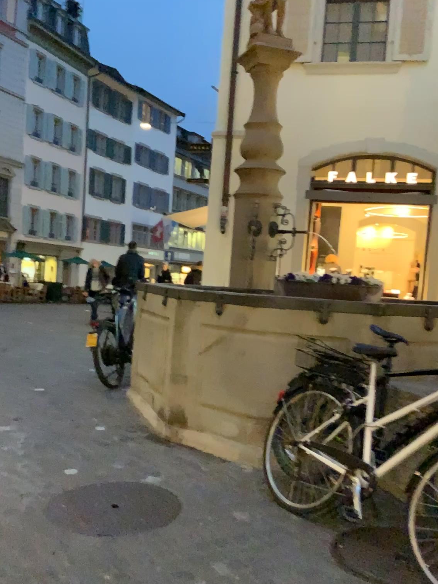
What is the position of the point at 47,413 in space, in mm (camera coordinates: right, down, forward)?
(-1389, 983, 4931)

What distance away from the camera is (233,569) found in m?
2.58

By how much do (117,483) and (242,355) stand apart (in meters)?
1.16

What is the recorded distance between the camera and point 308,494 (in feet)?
10.8

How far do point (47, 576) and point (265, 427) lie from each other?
180 centimetres

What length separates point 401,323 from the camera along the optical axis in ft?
13.0

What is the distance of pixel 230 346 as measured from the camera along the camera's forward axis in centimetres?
416

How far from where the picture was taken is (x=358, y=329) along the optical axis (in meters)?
3.90

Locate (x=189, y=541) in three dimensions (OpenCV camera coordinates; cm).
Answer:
(-14, 116, 283)

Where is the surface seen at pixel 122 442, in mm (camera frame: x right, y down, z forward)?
(-675, 1057, 4287)

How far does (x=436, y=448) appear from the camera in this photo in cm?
281

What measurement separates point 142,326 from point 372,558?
101 inches

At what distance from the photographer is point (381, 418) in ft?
9.81

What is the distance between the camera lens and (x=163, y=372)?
14.8 feet

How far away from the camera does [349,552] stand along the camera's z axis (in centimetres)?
276
